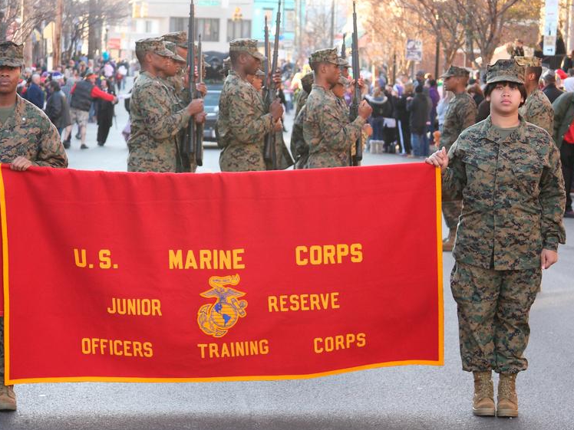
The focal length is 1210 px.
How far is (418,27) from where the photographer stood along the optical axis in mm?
39013

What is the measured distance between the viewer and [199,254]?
6.28 meters

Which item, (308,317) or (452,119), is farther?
(452,119)

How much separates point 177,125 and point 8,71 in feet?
9.73

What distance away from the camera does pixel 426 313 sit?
649cm

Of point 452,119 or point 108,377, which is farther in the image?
point 452,119

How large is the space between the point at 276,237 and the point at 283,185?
27cm

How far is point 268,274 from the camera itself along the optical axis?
6306mm

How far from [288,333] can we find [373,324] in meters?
0.46

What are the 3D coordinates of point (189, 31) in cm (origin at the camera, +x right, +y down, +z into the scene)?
(-80, -151, 994)

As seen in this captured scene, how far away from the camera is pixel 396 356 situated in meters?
6.48

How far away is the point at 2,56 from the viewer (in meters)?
6.42

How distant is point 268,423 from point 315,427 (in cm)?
25

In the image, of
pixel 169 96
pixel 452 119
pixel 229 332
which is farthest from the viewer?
pixel 452 119

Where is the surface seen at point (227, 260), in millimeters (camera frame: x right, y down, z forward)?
(-309, 236, 6283)

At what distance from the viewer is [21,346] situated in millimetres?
6258

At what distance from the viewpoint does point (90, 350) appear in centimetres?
630

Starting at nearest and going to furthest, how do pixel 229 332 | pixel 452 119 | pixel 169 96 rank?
pixel 229 332, pixel 169 96, pixel 452 119

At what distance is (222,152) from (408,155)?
63.4 feet

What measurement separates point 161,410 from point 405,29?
47180 mm

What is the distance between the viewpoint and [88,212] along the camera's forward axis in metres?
6.30

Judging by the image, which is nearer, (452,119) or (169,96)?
(169,96)

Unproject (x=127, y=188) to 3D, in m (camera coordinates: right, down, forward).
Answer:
(-0.83, -0.14, 6.29)
